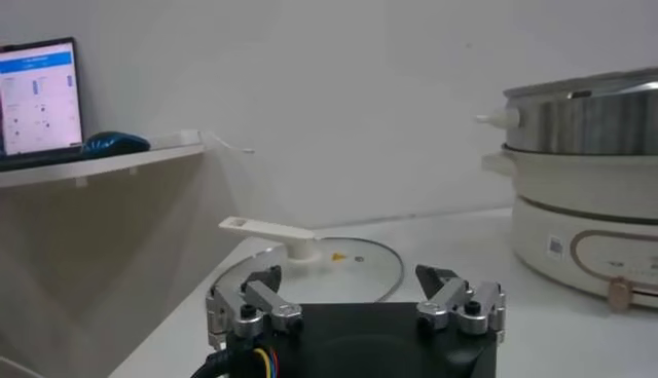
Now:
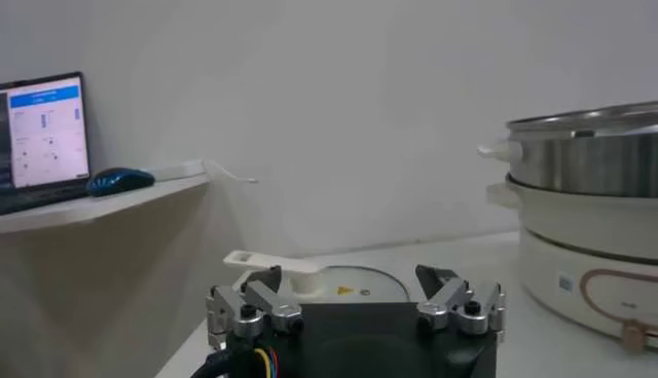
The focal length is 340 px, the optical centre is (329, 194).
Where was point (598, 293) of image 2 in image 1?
[587, 253]
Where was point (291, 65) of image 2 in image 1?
[289, 34]
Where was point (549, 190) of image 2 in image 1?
[545, 153]
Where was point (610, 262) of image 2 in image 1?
[600, 223]
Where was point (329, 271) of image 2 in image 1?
[324, 241]
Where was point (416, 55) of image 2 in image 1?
[416, 26]
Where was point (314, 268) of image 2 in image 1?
[309, 234]
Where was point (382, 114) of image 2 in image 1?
[380, 86]
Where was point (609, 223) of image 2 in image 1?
[601, 184]
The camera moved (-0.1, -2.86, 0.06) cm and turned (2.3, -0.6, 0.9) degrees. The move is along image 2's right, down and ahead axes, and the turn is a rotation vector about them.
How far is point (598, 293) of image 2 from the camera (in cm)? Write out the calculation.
Same point in image 1: (587, 253)
Lens distortion: small
With the camera's turn undone = (587, 253) rotated by (-2.3, 0.6, -0.9) degrees = (596, 264)
Parallax in y = 264 − 293 = -29 px
Pixels from centre = 264 − 194 = 70 px
Depth = (focal length × move down − pixels from centre × move ahead) / parallax = (340 × (-2.86) − 70 × 0.06) / (-29) = (-972.4 − 4.2) / (-29) = -976.6 / (-29) = 33.7 cm
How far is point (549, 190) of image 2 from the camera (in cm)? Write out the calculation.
Same point in image 1: (545, 153)
Lens distortion: small
With the camera's turn undone = (545, 153) rotated by (-2.3, 0.6, -0.9) degrees = (549, 163)
Parallax in y = 163 − 190 = -27 px
Pixels from centre = 163 − 194 = -31 px
Depth = (focal length × move down − pixels from centre × move ahead) / parallax = (340 × (-2.86) − (-31) × 0.06) / (-27) = (-972.4 − (-1.86)) / (-27) = -970.54 / (-27) = 35.9 cm
